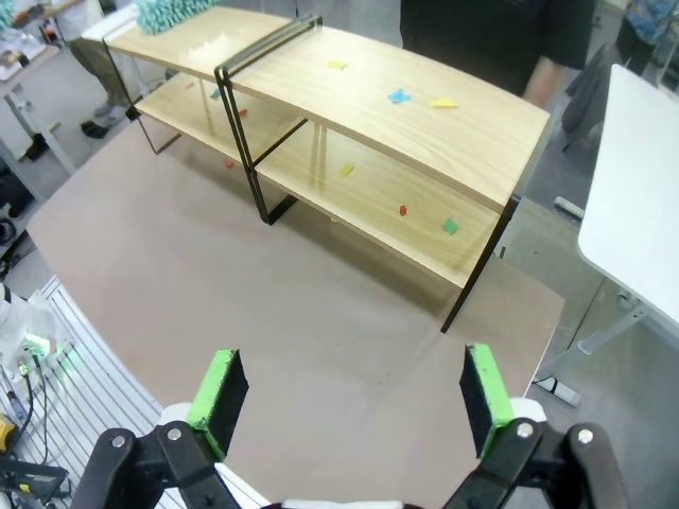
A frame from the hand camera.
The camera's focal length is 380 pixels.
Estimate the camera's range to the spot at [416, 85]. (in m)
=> 0.448 m
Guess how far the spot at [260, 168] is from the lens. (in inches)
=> 24.8 in
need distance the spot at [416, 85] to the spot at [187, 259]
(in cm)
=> 53.9 cm
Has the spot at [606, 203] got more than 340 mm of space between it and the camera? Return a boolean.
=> true
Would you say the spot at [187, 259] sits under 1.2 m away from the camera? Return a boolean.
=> true
